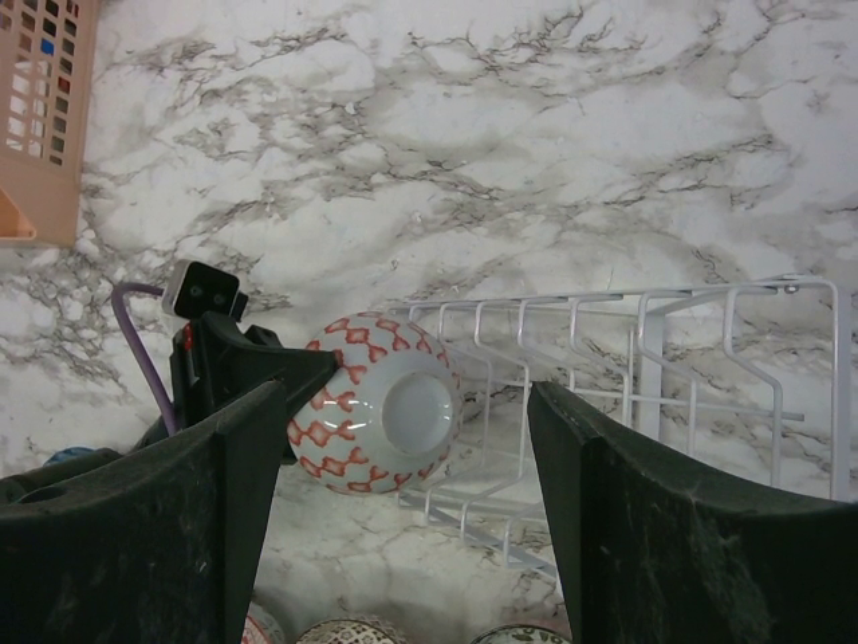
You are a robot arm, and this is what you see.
<question>If the hand keeps moving straight where it points, how far until the fingertips are level with the red-and-white patterned ceramic bowl located at (380, 428)?
Options: 30 mm | 56 mm</question>
<answer>56 mm</answer>
<question>Estimate the left/right move needed to align the gripper with the dish rack located at (731, 374).
Options: right by 226 mm | left by 226 mm</question>
<answer>right by 226 mm</answer>
<question>How far does the TCP still need to travel forward to reach the level of the dish rack located at (731, 374)?
Options: 60 mm | 129 mm | 276 mm | 589 mm</question>
<answer>129 mm</answer>
<question>State whether the red-and-white patterned ceramic bowl located at (380, 428) appears left or right of the gripper.
Options: right | left</question>
<answer>left</answer>
